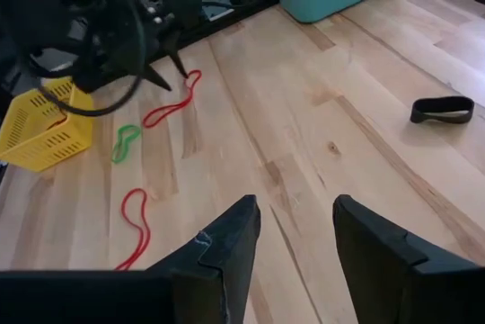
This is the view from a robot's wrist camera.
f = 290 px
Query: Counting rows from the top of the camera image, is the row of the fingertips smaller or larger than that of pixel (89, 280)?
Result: The row number is smaller for the fingertips.
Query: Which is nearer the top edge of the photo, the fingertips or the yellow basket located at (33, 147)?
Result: The yellow basket located at (33, 147) is closer to the top edge than the fingertips.
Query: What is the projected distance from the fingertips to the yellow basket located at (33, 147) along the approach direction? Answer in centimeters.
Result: Around 27.2 cm to go.
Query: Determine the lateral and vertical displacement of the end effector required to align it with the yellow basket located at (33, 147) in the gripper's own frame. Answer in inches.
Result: You'd move 13.0 in to the left and 2.6 in down.
